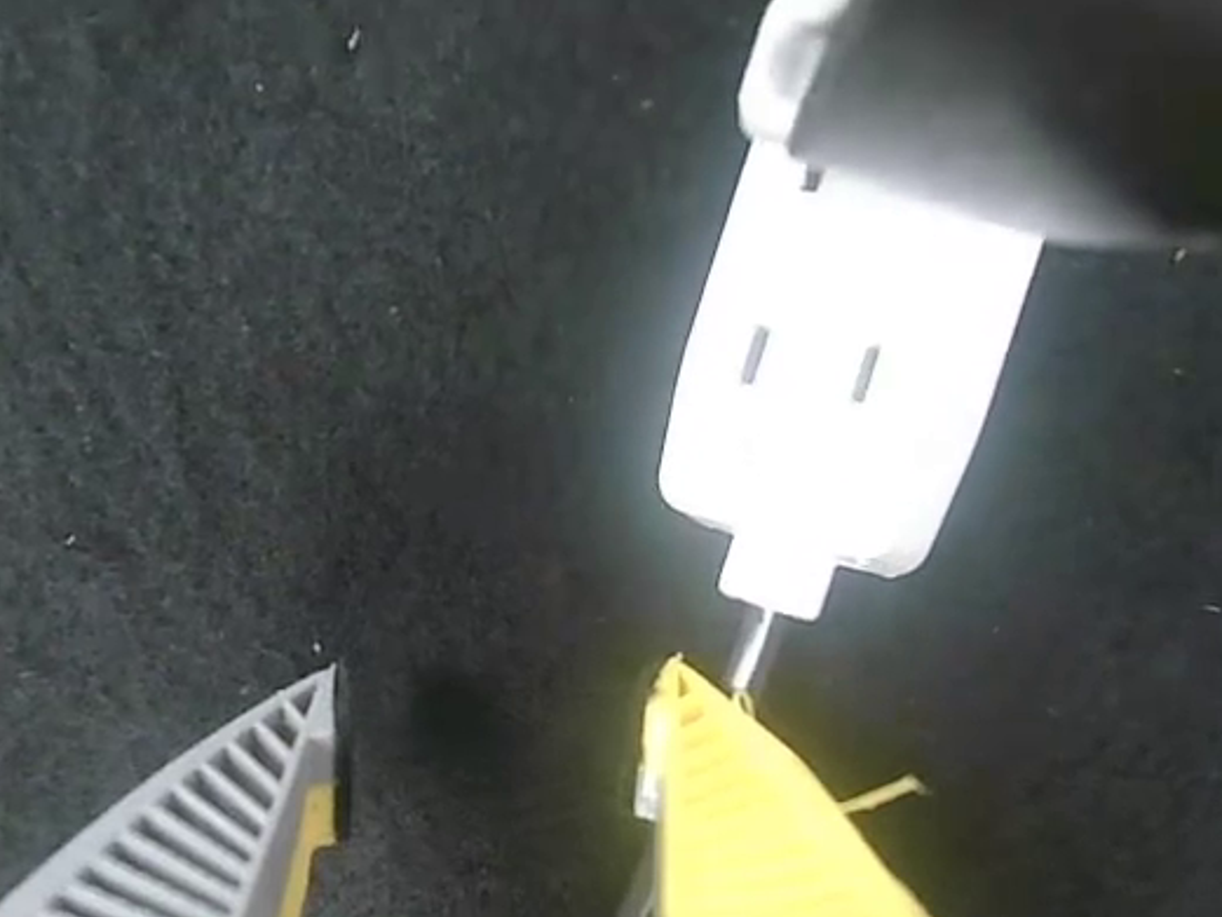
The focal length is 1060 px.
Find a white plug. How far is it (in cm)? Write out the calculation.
Location: (861, 306)
Opposite edges: (685, 349), (975, 445)
Apparent size = √((975 − 685)² + (445 − 349)²) = 305 px
Actual size ≈ 3.2 cm
Depth = focal length × actual size ÷ apparent size = 1060 × 3.2 ÷ 305 = 11.1 cm
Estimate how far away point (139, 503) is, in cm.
13.3
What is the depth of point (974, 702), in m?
0.13
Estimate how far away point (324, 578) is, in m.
0.13
